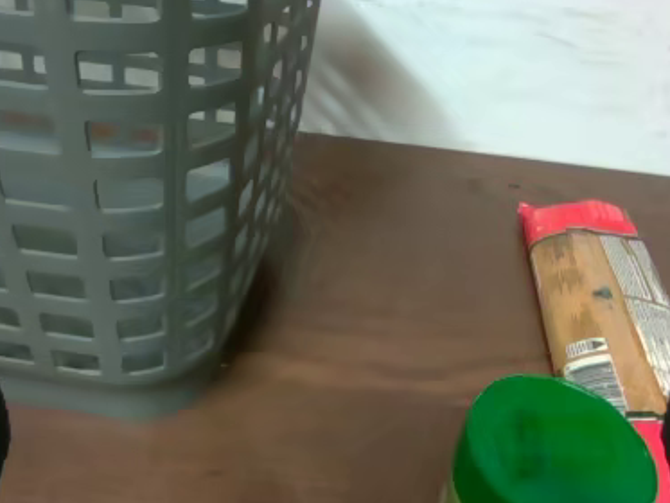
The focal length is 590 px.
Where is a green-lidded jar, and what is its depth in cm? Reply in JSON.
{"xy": [550, 458], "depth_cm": 14.5}
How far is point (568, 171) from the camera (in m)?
0.599
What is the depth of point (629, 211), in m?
0.537
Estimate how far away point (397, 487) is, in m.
0.275
